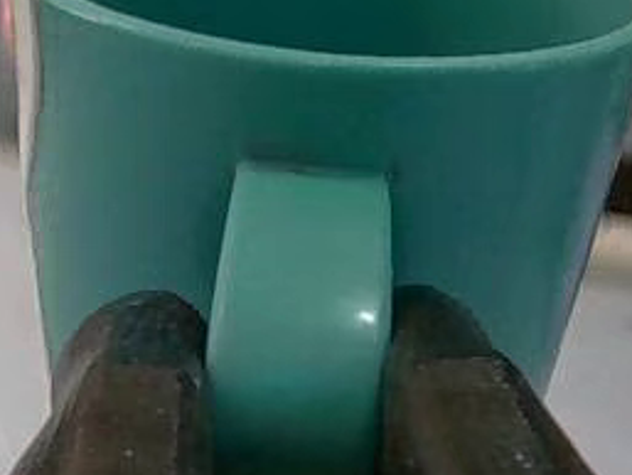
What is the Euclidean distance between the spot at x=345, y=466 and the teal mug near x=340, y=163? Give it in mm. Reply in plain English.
Taking depth into account, the spot at x=345, y=466 and the teal mug near x=340, y=163 are 31 millimeters apart.
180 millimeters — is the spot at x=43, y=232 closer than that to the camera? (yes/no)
Yes
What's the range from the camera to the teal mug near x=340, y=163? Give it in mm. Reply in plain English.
The teal mug near x=340, y=163 lies at roughly 97 millimeters from the camera.
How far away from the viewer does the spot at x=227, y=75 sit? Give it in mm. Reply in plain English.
The spot at x=227, y=75 has a depth from the camera of 94 millimeters.
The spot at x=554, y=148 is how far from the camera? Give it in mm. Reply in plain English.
The camera depth at the spot at x=554, y=148 is 106 millimeters.
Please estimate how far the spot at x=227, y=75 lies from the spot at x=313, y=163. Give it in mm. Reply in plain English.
Going straight from the spot at x=227, y=75 to the spot at x=313, y=163 covers 12 millimeters.
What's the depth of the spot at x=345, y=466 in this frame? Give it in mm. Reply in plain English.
The distance between the camera and the spot at x=345, y=466 comes out to 78 millimeters.
